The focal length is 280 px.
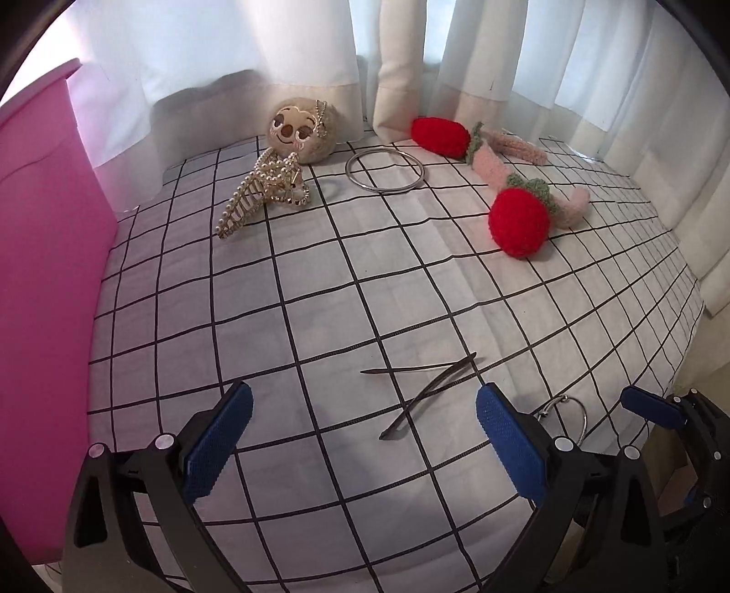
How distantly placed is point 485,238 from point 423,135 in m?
0.136

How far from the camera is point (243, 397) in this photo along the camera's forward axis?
9.8 centimetres

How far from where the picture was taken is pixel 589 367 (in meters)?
0.156

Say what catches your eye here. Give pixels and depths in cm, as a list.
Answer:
- hairpins (426, 388): 14.7 cm

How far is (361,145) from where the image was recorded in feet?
0.854

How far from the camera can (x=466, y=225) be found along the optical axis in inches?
8.37

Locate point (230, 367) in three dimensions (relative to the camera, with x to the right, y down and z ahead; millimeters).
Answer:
(-77, 36, 146)

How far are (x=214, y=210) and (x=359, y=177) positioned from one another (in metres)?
0.132

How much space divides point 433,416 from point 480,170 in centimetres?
23.1

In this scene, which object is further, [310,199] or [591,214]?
[591,214]

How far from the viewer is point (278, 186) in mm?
188

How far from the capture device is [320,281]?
0.177 meters

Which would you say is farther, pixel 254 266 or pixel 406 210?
pixel 406 210

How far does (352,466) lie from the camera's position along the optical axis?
12.5 centimetres

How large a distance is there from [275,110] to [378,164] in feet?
0.383

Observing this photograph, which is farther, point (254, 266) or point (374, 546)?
point (254, 266)

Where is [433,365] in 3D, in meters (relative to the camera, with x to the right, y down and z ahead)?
(0.039, 0.034, 0.154)

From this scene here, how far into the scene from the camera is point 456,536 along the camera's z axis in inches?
4.09
